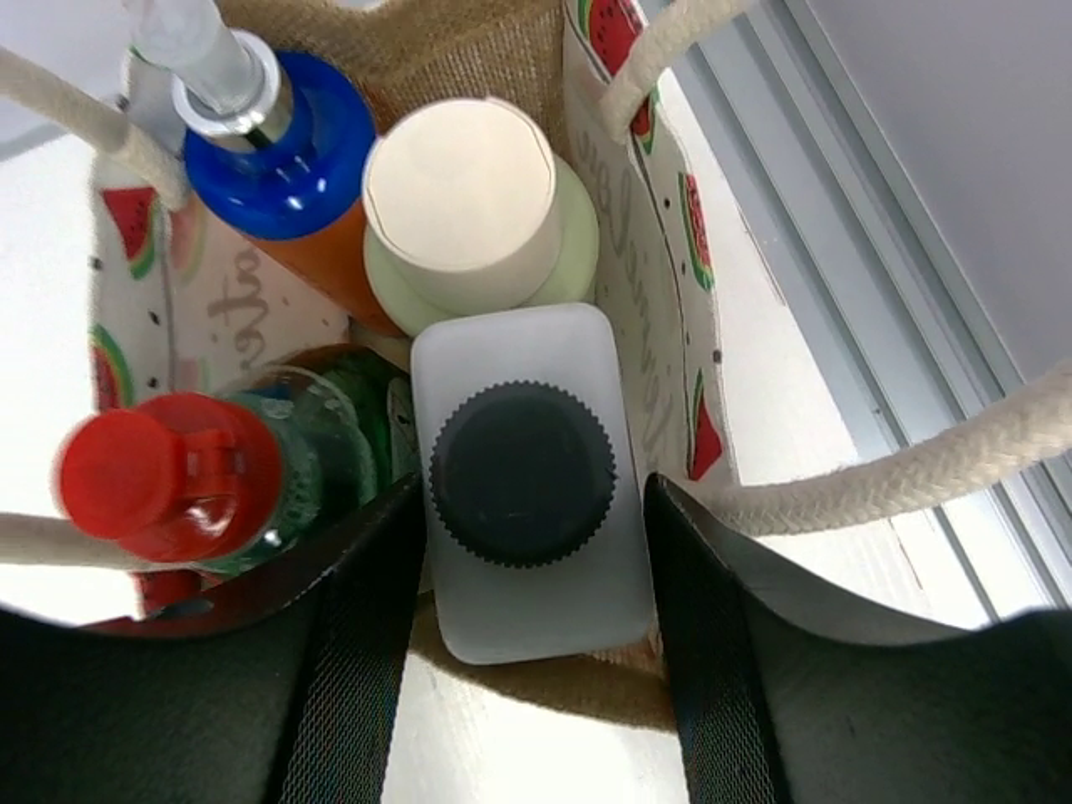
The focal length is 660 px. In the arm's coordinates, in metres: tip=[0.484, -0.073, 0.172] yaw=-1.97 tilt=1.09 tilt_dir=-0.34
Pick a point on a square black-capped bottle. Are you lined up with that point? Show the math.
Square black-capped bottle: at (525, 473)
Spot straight below the gripper: (538, 481)
Offset right in the image ≈ 0.000 m
Offset up in the image ≈ -0.001 m
Image right, in the arm's axes = (cos(yaw), sin(yaw)) = (cos(-1.97), sin(-1.97)) = (-0.389, -0.921)
Image up, in the arm's axes = (-sin(yaw), cos(yaw)) = (0.921, -0.389)
Move = offset right × image right + offset up × image up = 0.000 × (-0.389, -0.921) + (-0.001) × (0.921, -0.389) = (-0.001, 0.000) m
Target = tip + move = (0.484, -0.073) + (-0.001, 0.000) = (0.483, -0.073) m
Length of the move = √((-0.001)² + 0.000²) = 0.001 m
Lined up (within 0.02 m)? 0.001 < 0.02, so yes
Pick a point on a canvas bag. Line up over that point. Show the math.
Canvas bag: at (644, 218)
Spot straight below the gripper: (538, 481)
Offset right in the image ≈ 0.027 m
Offset up in the image ≈ 0.075 m
Image right, in the arm's axes = (cos(yaw), sin(yaw)) = (cos(-1.97), sin(-1.97)) = (-0.389, -0.921)
Image up, in the arm's axes = (-sin(yaw), cos(yaw)) = (0.921, -0.389)
Move = offset right × image right + offset up × image up = 0.027 × (-0.389, -0.921) + 0.075 × (0.921, -0.389) = (0.059, -0.054) m
Target = tip + move = (0.484, -0.073) + (0.059, -0.054) = (0.543, -0.127) m
Length of the move = √(0.059² + (-0.054)²) = 0.080 m
Already lined up (within 0.02 m)? 0.080 ≥ 0.02, so no
